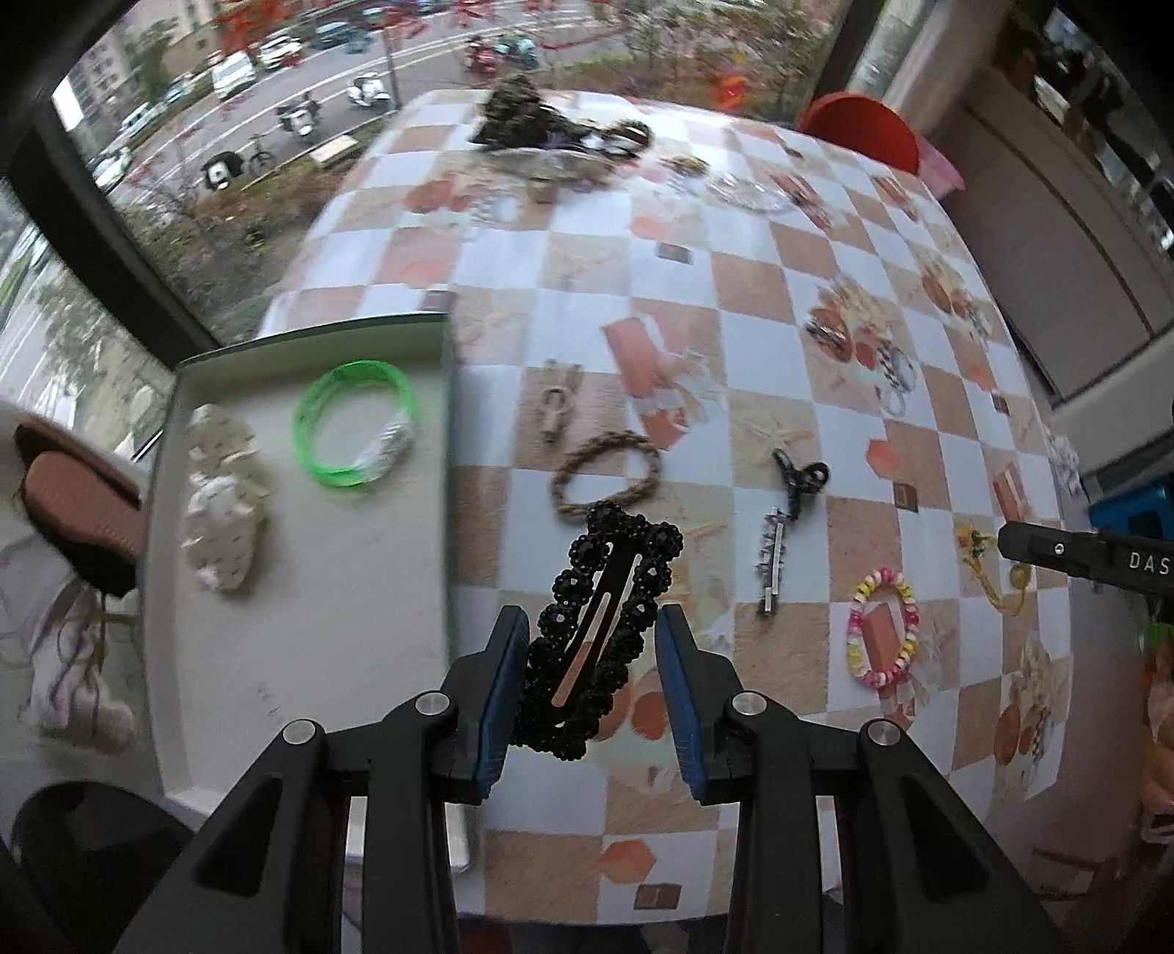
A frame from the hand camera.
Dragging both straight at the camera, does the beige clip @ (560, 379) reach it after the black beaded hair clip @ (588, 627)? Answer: Yes.
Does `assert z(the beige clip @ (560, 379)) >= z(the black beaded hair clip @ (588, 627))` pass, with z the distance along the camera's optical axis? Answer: Yes.
